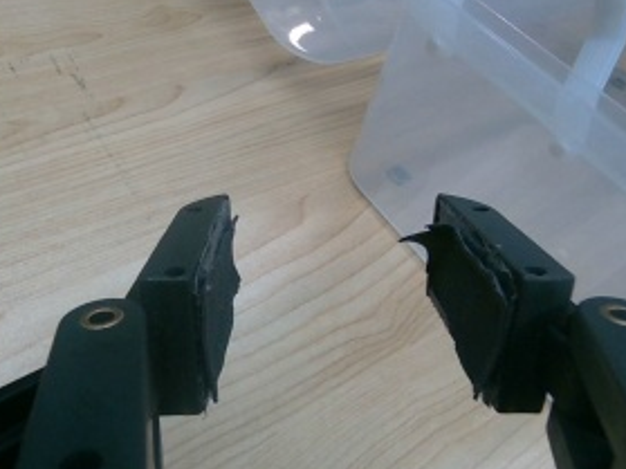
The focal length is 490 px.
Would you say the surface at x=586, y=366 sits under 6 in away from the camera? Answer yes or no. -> yes
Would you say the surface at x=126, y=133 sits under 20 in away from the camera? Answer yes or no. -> yes
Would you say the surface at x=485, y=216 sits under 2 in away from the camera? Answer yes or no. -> no
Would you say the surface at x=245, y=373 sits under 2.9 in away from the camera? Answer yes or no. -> no
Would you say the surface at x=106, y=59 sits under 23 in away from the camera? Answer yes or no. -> yes
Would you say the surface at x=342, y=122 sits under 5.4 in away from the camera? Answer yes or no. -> no
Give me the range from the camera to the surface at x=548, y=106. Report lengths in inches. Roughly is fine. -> 6 in
